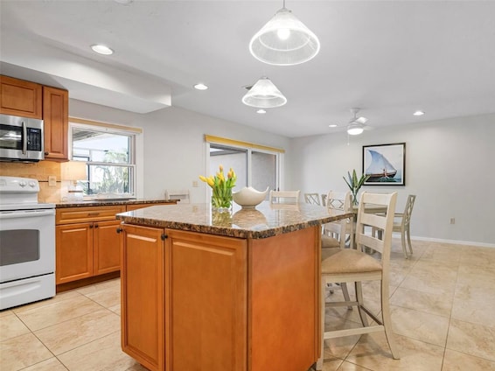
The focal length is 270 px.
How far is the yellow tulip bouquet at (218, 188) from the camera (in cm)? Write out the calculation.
Edges: (219, 165), (219, 209)
True span ≈ 32.1 cm
Span in pixels = 209 - 165 = 44 px
Depth = focal length * true span / span in pixels = 270 * 32.1 / 44 = 197.0 cm
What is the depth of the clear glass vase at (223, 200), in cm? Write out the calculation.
Edges: (211, 200), (233, 200)
True span ≈ 16.3 cm
Span in pixels = 233 - 211 = 22 px
Depth = focal length * true span / span in pixels = 270 * 16.3 / 22 = 200.0 cm
